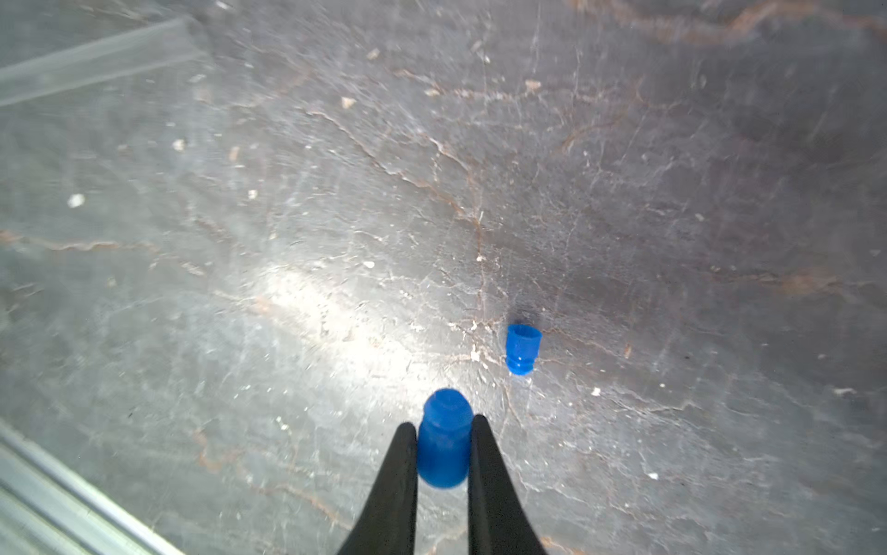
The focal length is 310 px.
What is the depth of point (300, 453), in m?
0.182
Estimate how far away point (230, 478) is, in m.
0.189
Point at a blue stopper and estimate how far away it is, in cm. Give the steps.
Pixel: (445, 428)
Opposite edges: (418, 436), (469, 440)
Span in the image = √((469 - 418)² + (440 - 436)²) = 51 px
Actual span ≈ 1.5 cm
Distance from the camera = focal length × actual span / span in the image = 310 × 1.5 / 51 = 9.1 cm
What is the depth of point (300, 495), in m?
0.185
